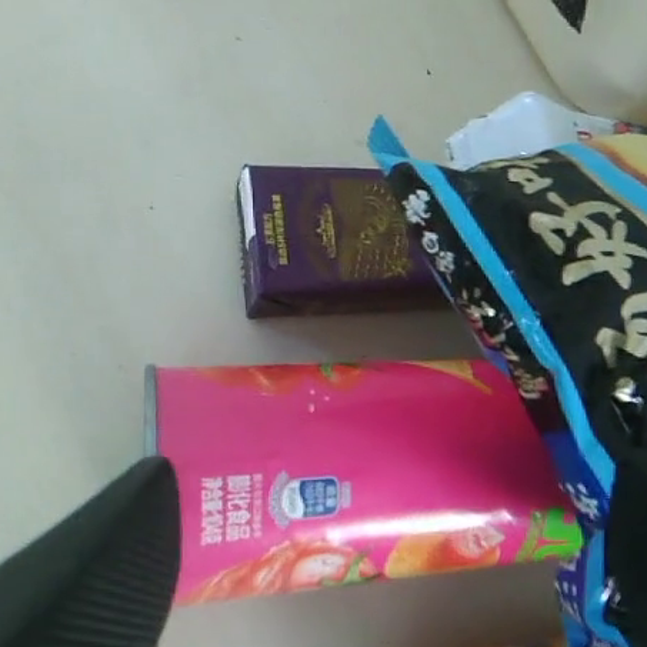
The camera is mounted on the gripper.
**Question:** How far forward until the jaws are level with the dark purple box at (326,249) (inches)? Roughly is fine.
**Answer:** 5 inches

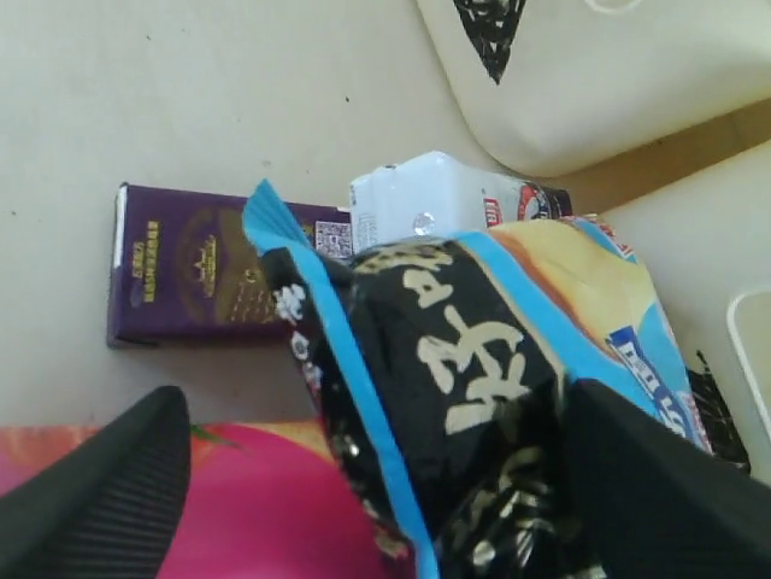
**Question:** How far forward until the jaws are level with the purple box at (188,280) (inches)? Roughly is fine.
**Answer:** 3 inches

